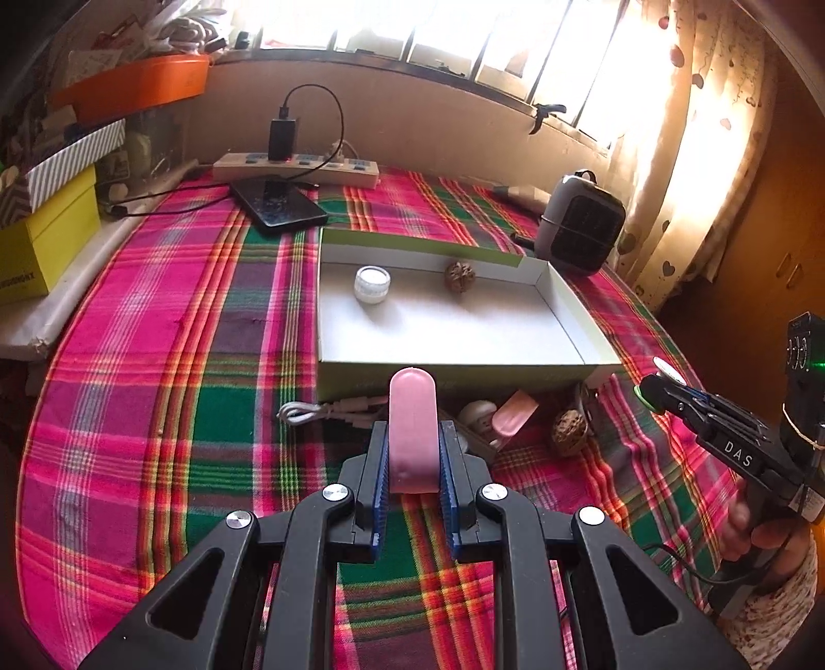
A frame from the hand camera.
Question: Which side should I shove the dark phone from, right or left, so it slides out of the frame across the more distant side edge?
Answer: left

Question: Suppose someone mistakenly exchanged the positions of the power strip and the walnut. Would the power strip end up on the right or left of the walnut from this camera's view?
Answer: right

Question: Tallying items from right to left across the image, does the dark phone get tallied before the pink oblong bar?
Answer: no

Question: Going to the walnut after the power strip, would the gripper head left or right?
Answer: right

